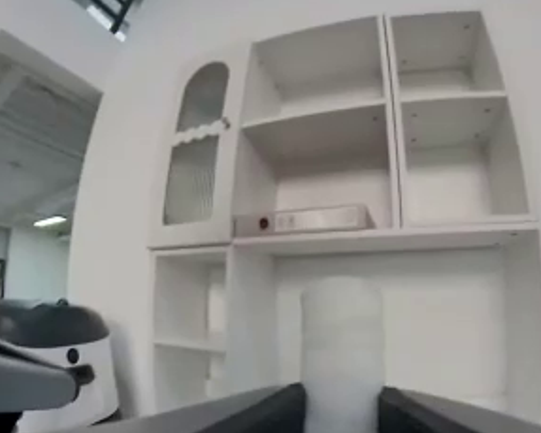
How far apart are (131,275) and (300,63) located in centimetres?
109.6

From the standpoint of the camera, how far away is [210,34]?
144.0 centimetres

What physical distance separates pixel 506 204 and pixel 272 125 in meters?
0.648

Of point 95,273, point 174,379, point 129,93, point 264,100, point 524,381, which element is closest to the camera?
point 524,381

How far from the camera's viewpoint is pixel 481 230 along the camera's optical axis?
464 millimetres

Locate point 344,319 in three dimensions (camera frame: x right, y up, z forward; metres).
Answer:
(0.027, -0.040, 0.103)

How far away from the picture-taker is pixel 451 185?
0.729m

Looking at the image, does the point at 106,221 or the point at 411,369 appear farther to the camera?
the point at 106,221

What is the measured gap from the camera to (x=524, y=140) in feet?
1.501

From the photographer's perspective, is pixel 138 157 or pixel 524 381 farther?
pixel 138 157

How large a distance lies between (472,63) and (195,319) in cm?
125.1

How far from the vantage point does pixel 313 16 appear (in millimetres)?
1147

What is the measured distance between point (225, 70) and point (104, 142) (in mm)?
1115

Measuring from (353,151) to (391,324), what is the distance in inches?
21.60

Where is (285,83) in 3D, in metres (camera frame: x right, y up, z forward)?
(0.041, 0.502, 1.055)

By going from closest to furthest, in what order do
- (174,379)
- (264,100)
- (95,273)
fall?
(174,379)
(264,100)
(95,273)

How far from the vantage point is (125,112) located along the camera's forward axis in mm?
1614

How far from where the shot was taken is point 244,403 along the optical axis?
87 millimetres

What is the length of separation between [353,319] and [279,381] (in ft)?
2.844

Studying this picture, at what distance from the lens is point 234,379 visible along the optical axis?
648 millimetres

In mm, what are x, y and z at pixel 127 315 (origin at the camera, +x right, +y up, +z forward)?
(-648, -415, 1212)

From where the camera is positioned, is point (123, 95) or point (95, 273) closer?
point (95, 273)

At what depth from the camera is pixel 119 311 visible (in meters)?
1.243
